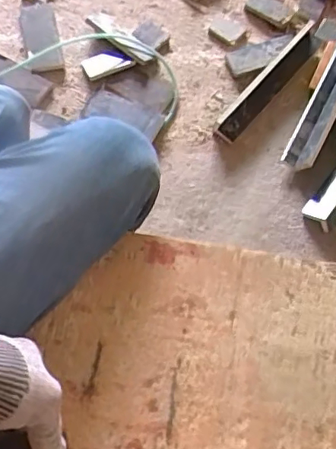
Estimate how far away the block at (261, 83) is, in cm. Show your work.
Edge pixels: (316, 23), (214, 133)
Actual size: about 36.1 cm
Size in pixels = sqrt((316 - 214)^2 + (133 - 23)^2) = 150 px
Focal length: about 570 px
Depth = focal length * actual size / size in pixels = 570 * 36.1 / 150 = 137.2 cm
